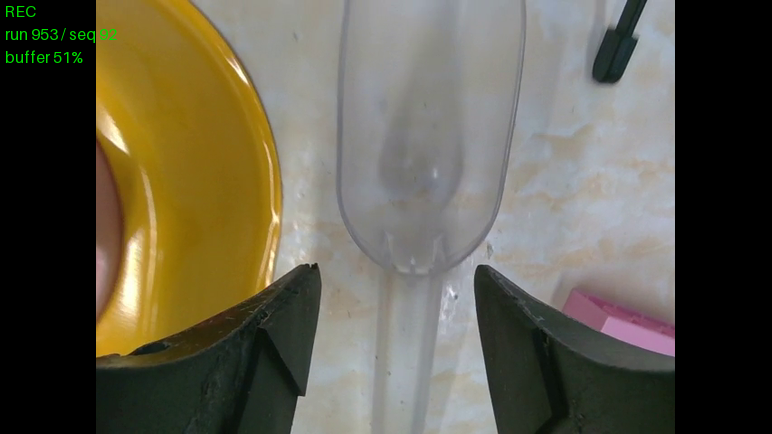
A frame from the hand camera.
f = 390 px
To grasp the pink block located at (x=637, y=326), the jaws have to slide right.
